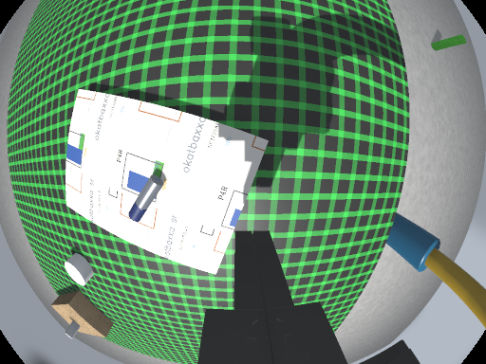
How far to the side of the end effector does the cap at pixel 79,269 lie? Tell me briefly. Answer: Roughly 28 cm left for the cap at pixel 79,269.
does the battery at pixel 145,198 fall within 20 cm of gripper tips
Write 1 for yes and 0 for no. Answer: 1
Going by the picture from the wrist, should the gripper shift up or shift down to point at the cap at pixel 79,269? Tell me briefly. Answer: Down in the wrist-cam view.
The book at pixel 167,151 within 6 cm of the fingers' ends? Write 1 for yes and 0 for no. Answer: 0
